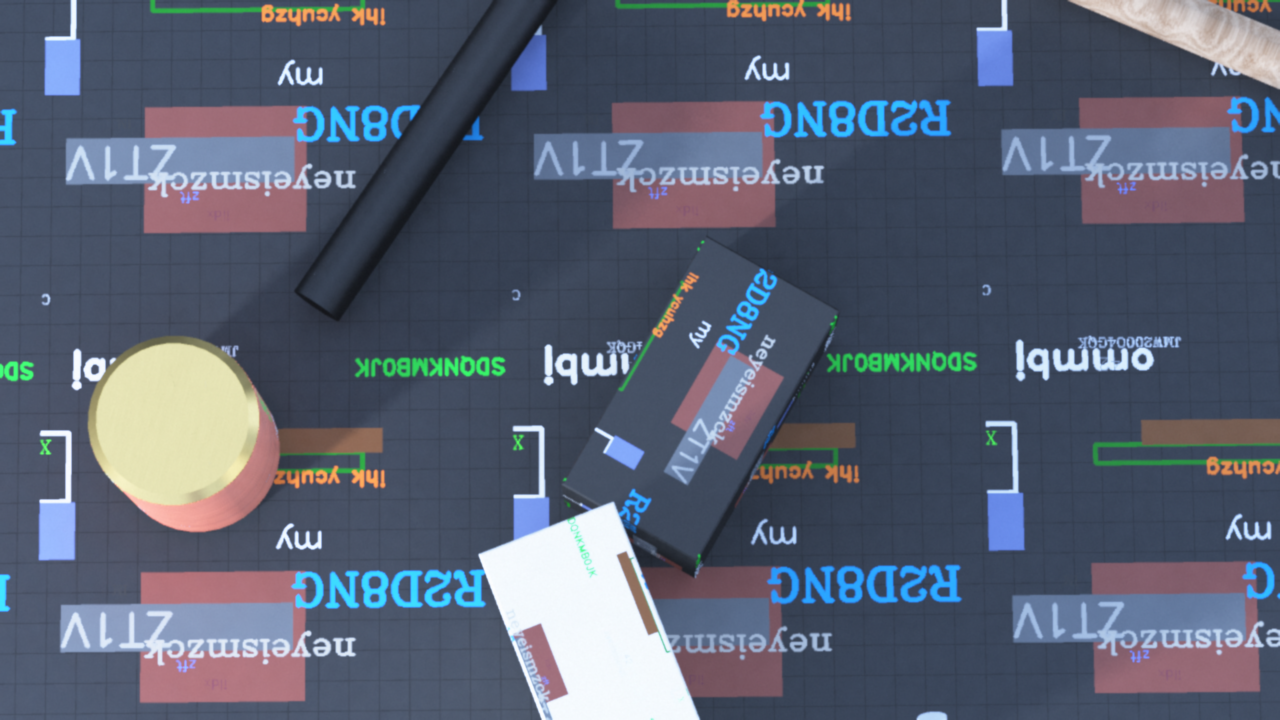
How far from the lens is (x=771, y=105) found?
1.917 m

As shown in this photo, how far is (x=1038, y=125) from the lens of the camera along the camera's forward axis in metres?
1.915

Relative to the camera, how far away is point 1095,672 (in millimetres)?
1876

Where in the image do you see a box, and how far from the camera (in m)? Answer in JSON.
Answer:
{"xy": [701, 404], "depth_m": 1.820}

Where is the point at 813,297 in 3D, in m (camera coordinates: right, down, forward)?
(0.077, -0.028, 1.827)

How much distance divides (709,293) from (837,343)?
0.096m

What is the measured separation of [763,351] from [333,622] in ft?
0.776

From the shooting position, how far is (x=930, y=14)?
1923 millimetres

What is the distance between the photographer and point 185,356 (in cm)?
178.8

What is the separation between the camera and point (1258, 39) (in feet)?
6.217

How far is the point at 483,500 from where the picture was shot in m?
1.889

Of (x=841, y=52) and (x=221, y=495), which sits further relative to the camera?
(x=841, y=52)

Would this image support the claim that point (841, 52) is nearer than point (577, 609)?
No

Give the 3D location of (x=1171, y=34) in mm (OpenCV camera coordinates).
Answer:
(244, -150, 1901)

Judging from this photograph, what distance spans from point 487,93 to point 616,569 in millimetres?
308

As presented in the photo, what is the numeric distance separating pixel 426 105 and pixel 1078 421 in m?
0.332

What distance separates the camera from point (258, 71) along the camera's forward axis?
1919 mm
